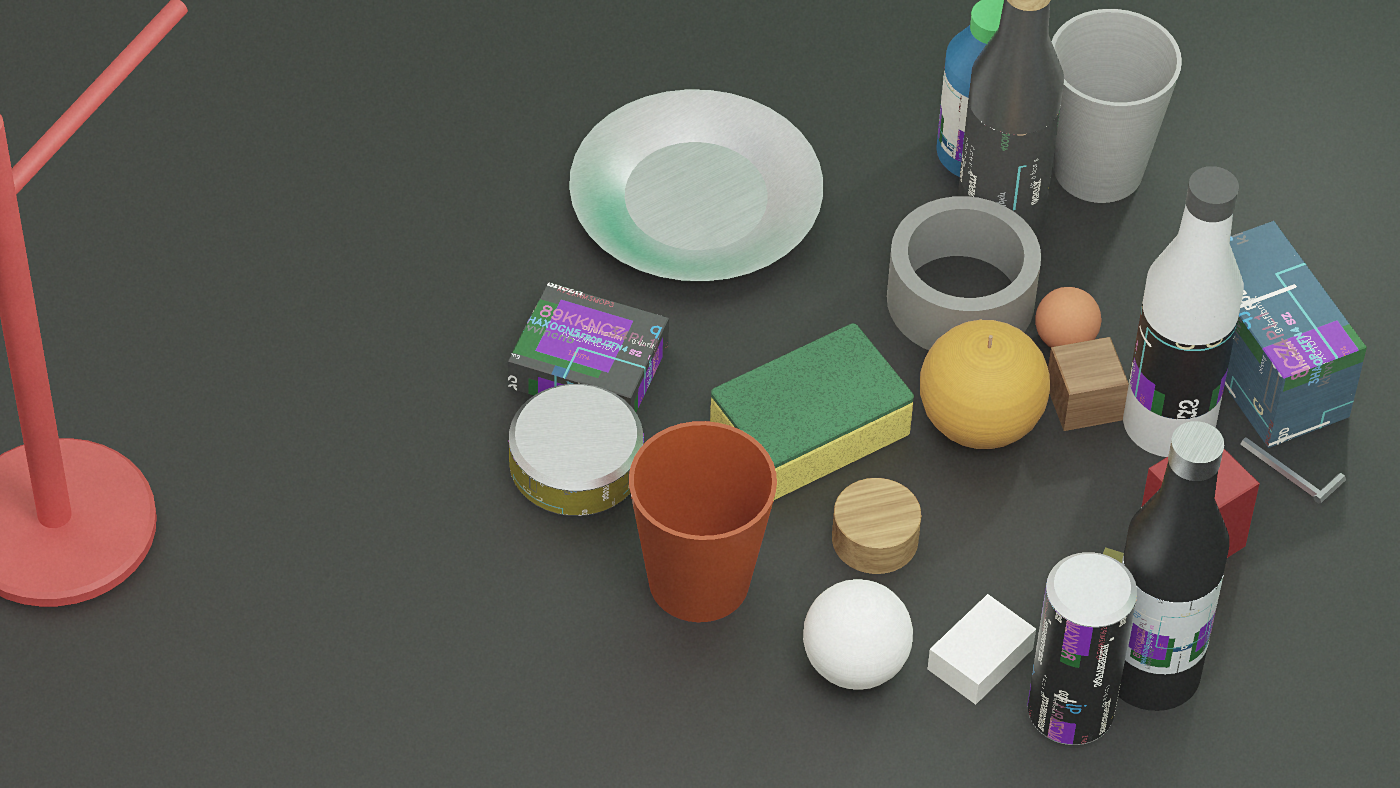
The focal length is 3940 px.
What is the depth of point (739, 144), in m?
2.674
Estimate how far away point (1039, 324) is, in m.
2.558
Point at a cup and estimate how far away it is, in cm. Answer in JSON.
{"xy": [701, 501], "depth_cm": 244.7}
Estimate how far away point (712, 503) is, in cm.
244.7
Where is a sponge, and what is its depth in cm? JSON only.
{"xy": [818, 406], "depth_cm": 249.3}
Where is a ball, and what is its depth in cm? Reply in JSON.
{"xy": [1067, 317], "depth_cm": 254.5}
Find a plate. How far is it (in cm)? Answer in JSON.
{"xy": [696, 185], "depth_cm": 265.3}
